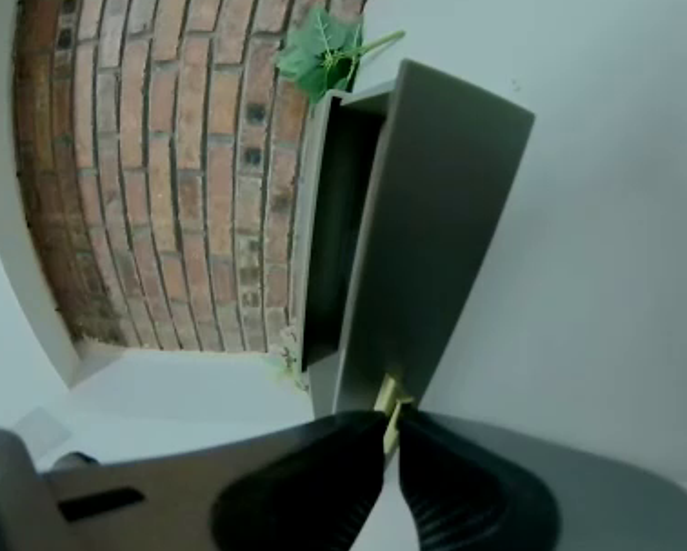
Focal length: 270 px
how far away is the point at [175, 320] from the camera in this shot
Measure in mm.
652 mm.
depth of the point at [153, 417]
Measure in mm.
553 mm.
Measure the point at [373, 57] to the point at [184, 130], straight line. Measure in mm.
364 mm.
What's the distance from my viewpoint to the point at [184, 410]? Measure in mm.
584 mm.
